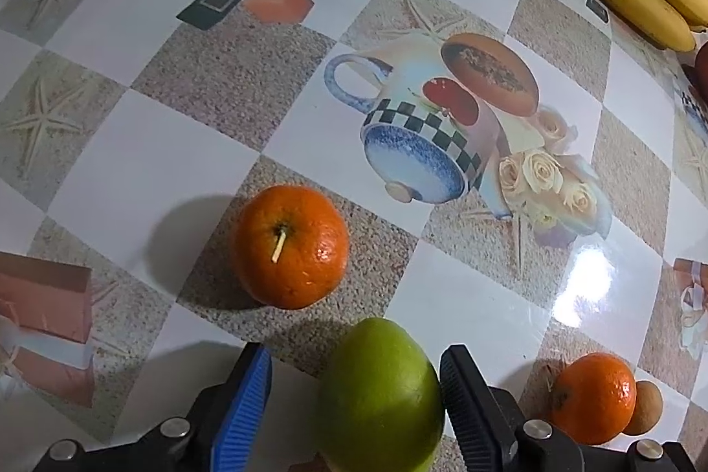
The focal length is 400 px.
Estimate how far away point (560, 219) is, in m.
0.160
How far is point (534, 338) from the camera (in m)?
0.148
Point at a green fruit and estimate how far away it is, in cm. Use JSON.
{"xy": [378, 400], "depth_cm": 9.8}
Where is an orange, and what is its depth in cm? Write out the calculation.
Location: (288, 245)
Opposite edges: (290, 185), (290, 309)
Span in the image = 309 - 185 = 124 px
Real span ≈ 3.6 cm
Depth = focal length × real span / span in the image = 400 × 3.6 / 124 = 11.6 cm
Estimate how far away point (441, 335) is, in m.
0.141
